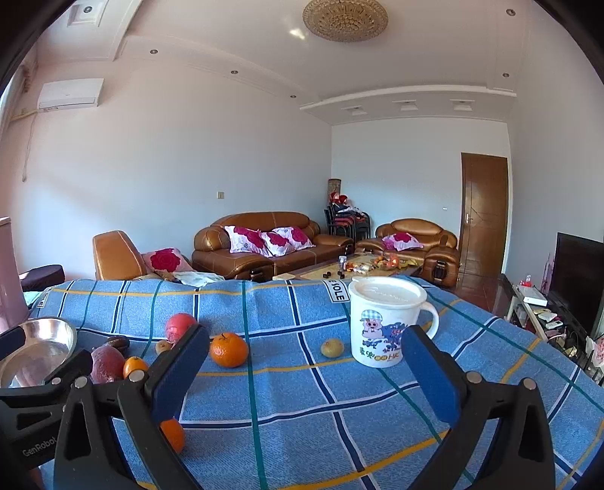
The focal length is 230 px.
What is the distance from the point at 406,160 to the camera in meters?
3.621

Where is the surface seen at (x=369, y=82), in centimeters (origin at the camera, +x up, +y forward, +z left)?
(262.2, 258.9, -95.1)

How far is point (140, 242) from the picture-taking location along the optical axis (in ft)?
6.658

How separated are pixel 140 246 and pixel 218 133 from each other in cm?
171.2

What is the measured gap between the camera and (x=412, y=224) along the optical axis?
3421 mm

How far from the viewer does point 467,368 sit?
197 mm

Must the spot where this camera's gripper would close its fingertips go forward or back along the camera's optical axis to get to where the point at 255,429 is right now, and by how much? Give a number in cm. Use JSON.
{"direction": "forward", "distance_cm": 3.5}

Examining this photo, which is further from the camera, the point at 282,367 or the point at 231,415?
the point at 282,367

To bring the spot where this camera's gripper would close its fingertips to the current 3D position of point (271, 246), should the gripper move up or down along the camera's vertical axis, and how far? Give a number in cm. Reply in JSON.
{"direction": "up", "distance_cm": 18.1}

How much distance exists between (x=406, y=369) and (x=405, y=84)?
373.8cm

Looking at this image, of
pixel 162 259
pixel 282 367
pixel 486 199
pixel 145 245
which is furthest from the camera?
pixel 486 199

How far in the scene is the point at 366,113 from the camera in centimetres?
358.9

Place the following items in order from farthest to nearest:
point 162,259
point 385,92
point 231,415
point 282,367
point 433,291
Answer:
point 385,92
point 162,259
point 433,291
point 282,367
point 231,415

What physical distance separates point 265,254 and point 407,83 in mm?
3161

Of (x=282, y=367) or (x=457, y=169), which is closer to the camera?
(x=282, y=367)

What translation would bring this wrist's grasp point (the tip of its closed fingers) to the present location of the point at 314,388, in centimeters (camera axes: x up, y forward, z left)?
(-10.4, 9.5, -0.9)

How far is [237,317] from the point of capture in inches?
13.03

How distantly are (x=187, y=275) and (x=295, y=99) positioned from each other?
3.426 metres

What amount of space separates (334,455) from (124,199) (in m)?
2.640

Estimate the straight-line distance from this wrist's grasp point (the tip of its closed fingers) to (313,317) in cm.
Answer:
22.5

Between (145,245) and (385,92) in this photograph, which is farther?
(385,92)

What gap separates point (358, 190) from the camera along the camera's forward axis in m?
4.272

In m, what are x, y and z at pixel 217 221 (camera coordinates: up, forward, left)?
(0.477, 2.730, 1.085)

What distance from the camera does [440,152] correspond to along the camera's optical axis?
10.596ft

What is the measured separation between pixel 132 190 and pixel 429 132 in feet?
14.952

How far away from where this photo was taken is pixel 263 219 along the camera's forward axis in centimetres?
306.1

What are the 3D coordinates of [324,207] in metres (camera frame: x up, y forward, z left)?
(1.004, 4.385, -0.389)
